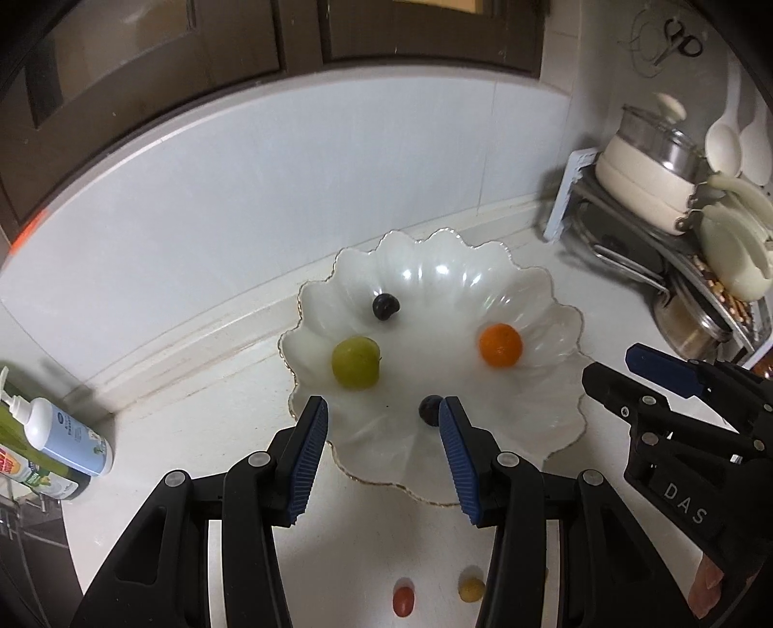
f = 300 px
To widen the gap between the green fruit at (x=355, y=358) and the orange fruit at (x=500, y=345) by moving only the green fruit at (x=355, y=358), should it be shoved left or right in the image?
left
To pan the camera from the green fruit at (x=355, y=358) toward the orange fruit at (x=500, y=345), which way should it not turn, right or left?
left
